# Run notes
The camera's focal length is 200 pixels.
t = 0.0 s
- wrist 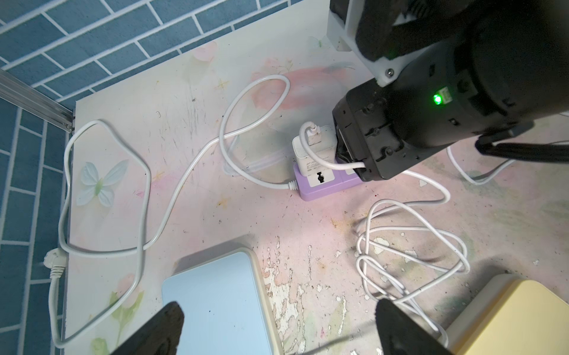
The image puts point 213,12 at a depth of 38.3 cm.
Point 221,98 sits 36.9 cm from the camera.
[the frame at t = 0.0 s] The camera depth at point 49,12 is 31.6 cm.
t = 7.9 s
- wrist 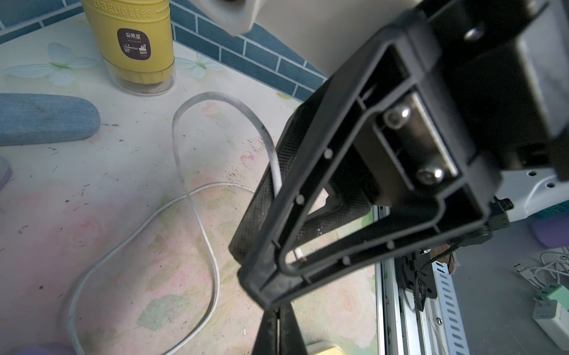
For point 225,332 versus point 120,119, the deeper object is point 120,119.
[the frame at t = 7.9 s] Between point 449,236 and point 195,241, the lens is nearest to point 449,236.
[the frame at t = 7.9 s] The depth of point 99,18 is 26.1 cm.
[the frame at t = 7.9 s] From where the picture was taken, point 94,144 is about 28.5 cm away.
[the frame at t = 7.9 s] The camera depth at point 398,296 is 31.5 cm.
